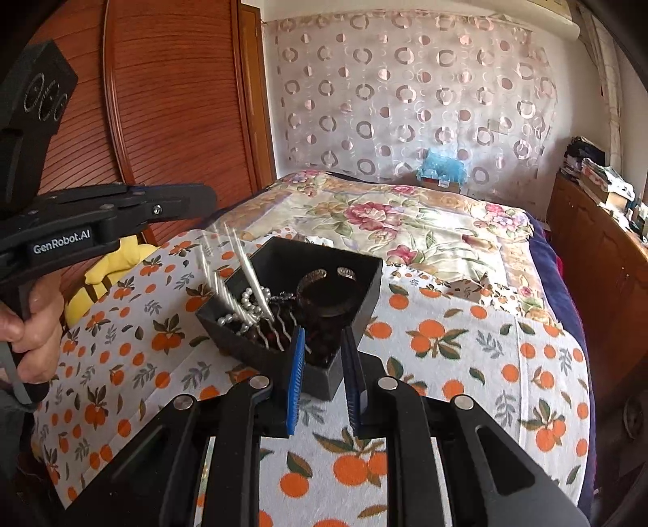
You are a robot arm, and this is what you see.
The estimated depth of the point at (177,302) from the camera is 28.7 centimetres.
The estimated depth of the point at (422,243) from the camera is 84.3 centimetres.
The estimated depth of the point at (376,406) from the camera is 7.1 centimetres.
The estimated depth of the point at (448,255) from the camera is 77.8 centimetres.
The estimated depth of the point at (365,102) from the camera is 157.3 centimetres.
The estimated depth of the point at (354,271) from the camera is 24.2 centimetres.
